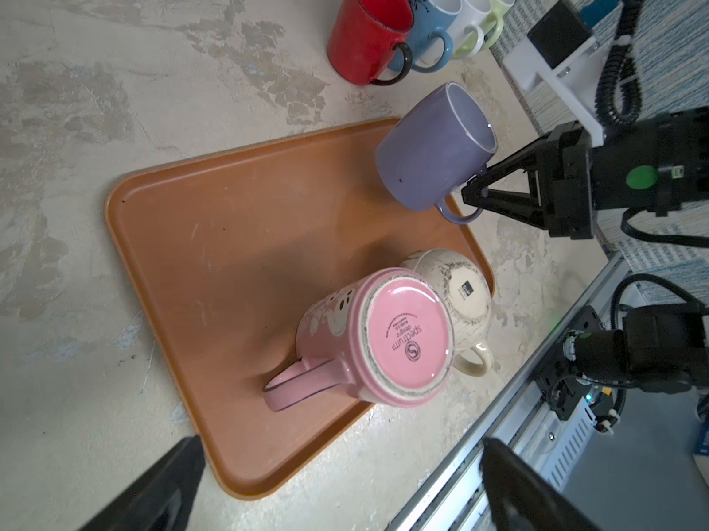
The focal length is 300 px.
Input: Pulled directly away from the camera, would the red mug at column 372, row 28 lead the way ahead of the pink mug at column 375, row 336?
Output: Yes
Input: If two balls were rolled at equal speed straight from the camera, one to the red mug at column 372, row 28 and one to the pink mug at column 375, row 336, which object would be hit first, the pink mug at column 375, row 336 or the red mug at column 372, row 28?
Output: The pink mug
Input: If the photo were read like a map with north at the top, which of the red mug at column 372, row 28 or the purple mug at column 440, row 146 would be further north?
Output: The red mug
